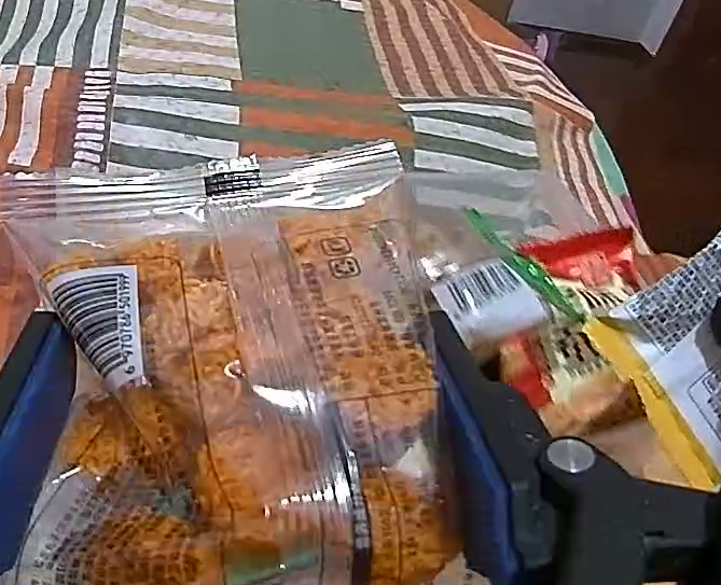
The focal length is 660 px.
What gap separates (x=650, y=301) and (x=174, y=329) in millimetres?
141

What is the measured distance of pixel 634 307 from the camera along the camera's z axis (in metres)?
0.186

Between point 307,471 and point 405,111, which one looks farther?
point 405,111

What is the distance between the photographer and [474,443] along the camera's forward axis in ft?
0.304

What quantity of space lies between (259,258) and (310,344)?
21mm

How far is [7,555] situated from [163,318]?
0.048 m

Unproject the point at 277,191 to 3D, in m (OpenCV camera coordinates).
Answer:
(-0.017, -0.020, 0.132)

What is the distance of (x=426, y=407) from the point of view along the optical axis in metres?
0.106

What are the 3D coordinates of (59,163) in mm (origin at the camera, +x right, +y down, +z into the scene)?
(-160, -66, 322)

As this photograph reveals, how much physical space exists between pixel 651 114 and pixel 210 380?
229.3 cm

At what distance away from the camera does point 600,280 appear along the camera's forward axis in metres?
0.292

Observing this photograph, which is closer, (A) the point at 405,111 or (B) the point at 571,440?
(B) the point at 571,440

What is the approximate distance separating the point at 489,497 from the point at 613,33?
2480mm

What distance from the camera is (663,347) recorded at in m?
0.183

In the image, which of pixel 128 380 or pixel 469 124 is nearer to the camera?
pixel 128 380

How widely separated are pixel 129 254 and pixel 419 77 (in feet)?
1.377

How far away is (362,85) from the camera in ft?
1.518

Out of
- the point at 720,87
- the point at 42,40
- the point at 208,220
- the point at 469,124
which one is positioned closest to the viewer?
the point at 208,220

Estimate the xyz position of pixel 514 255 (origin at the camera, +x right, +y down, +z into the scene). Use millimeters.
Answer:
(64, -13, 271)

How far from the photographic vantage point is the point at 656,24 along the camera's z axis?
2151 mm

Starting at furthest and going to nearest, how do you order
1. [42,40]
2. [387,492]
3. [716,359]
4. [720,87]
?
1. [720,87]
2. [42,40]
3. [716,359]
4. [387,492]

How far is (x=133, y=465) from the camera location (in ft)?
0.326

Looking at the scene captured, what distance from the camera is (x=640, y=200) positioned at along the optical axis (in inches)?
66.98
